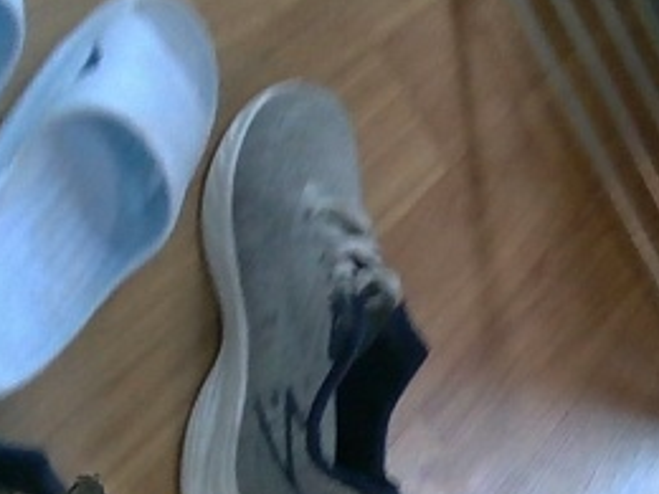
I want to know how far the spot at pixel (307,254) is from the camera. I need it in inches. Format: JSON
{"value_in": 21}
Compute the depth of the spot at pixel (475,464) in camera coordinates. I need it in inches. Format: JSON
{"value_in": 27}
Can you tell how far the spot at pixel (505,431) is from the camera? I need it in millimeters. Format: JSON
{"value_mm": 700}
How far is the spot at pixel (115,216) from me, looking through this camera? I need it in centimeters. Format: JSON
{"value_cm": 51}
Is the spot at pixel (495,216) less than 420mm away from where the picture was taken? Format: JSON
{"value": false}
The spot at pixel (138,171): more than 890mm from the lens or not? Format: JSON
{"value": false}
